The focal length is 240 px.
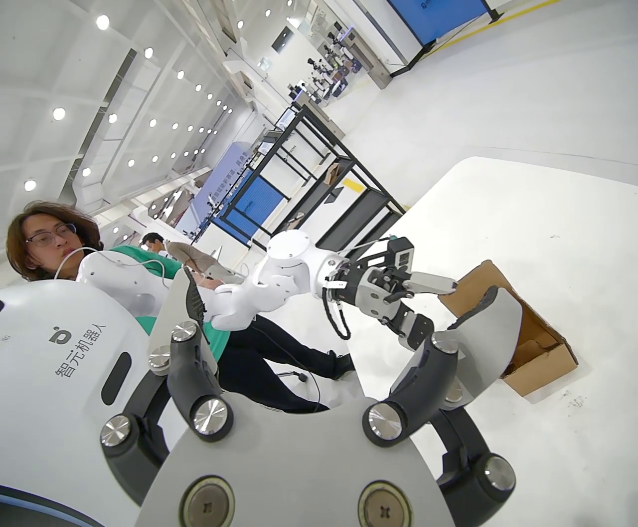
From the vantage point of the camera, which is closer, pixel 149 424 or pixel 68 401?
pixel 149 424

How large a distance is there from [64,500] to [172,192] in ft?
19.278

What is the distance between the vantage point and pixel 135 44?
3.293 metres

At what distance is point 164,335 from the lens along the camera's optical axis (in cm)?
9.2

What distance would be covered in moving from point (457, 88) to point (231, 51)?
495.9cm

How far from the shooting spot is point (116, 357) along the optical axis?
0.281 meters

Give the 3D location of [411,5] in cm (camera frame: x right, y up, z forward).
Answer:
(131.7, 320.7, 275.3)

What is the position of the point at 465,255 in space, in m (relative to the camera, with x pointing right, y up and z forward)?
(0.343, 0.005, 0.514)

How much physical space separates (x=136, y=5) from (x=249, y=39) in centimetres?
232.3

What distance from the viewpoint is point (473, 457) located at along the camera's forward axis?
0.067 metres

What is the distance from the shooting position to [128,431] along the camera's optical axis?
2.55 inches

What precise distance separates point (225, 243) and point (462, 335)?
419.9 centimetres

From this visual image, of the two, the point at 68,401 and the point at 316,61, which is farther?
the point at 316,61

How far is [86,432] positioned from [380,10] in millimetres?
4587

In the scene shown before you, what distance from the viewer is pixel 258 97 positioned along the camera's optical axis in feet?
17.311

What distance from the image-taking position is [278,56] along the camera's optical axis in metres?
4.838

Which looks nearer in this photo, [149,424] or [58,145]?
[149,424]

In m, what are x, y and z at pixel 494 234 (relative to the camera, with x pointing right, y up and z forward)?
(0.390, 0.051, 0.486)

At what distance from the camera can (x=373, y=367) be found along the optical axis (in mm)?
536

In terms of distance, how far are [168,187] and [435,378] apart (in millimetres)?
6105

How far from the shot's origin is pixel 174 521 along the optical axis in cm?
4.2

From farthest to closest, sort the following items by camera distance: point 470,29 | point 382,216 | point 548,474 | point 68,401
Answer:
point 470,29 > point 382,216 > point 548,474 > point 68,401

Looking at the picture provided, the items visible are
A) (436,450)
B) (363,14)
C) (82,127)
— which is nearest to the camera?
(436,450)
